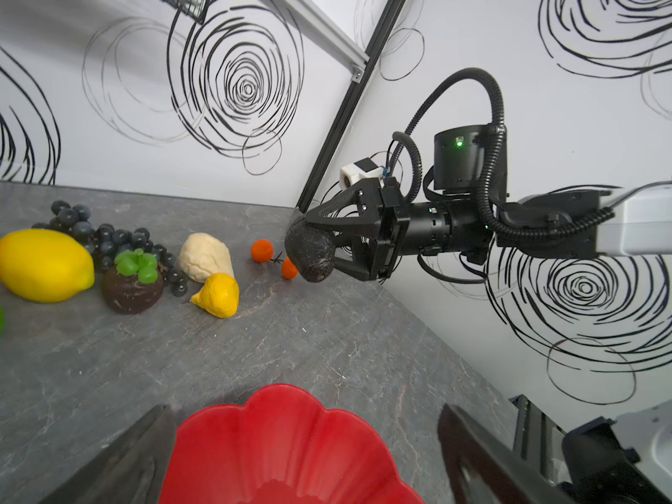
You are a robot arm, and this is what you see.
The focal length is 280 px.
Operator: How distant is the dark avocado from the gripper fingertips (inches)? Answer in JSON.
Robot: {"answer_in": 7.9}
